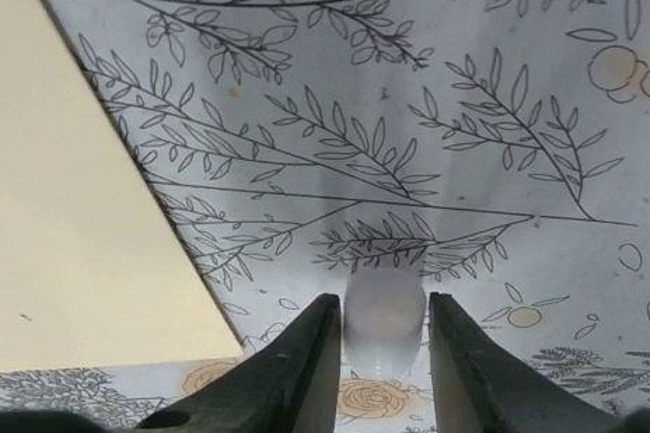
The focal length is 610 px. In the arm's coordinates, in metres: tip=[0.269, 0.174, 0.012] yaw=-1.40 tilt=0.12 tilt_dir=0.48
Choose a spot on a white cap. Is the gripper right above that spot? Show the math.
White cap: pixel (385, 310)
Going straight down, the gripper lands at: (383, 306)
Offset right in the picture ~ 0.002 m
Offset up in the picture ~ 0.004 m
Picture right, in the arm's axes = (cos(yaw), sin(yaw)) = (cos(-1.40), sin(-1.40)) = (0.170, -0.985)
Picture up, in the arm's axes = (-sin(yaw), cos(yaw)) = (0.985, 0.170)
Move = offset right * picture right + offset up * picture up = 0.002 * (0.170, -0.985) + 0.004 * (0.985, 0.170) = (0.004, -0.001) m
New position = tip + move = (0.269, 0.174) + (0.004, -0.001) = (0.273, 0.173) m
Length of the move = sqrt(0.004**2 + (-0.001)**2) = 0.004 m
Lined up (within 0.02 m)? 0.004 < 0.02, so yes
